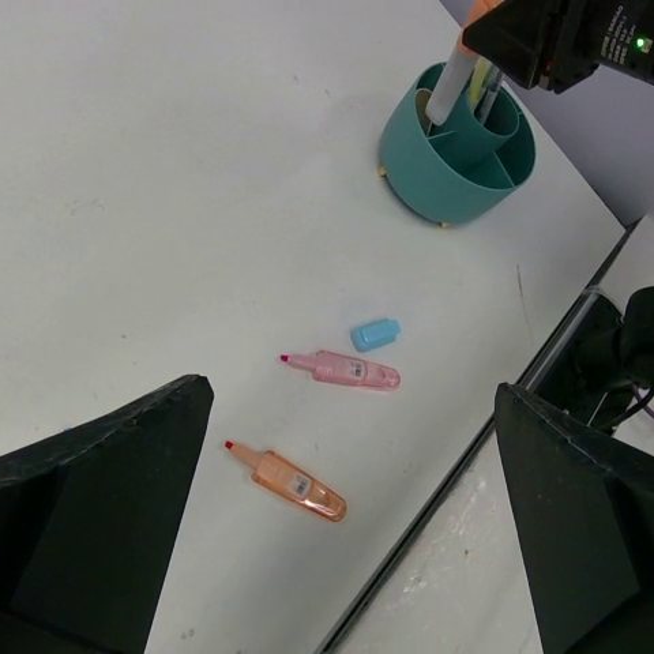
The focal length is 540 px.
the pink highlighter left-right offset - 0.031 m left
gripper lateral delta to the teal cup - 0.077 m right
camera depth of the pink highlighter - 0.472 m
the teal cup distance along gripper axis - 0.348 m
